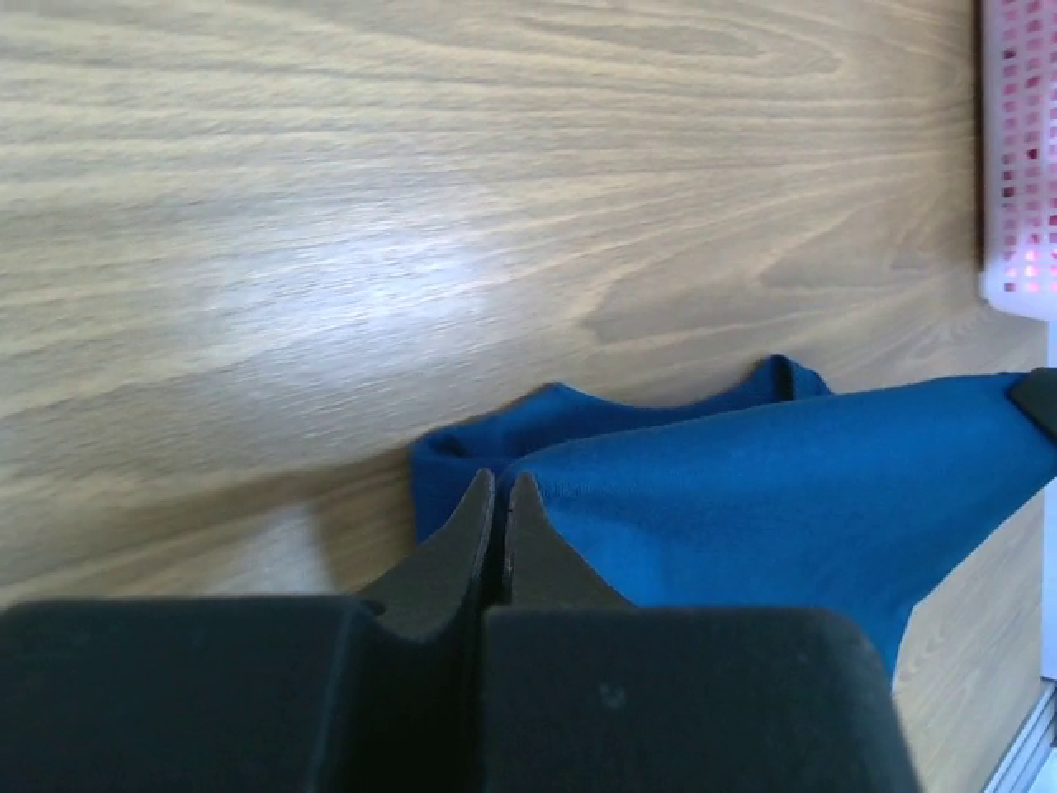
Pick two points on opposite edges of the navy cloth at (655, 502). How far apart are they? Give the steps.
Real span: about 18.9 cm
Edges: (412, 485), (995, 526)
Span in the image = sqrt((995 - 412)^2 + (526 - 485)^2) = 584 px
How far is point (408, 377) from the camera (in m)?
0.185
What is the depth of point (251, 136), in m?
0.154
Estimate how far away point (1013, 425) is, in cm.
20.5
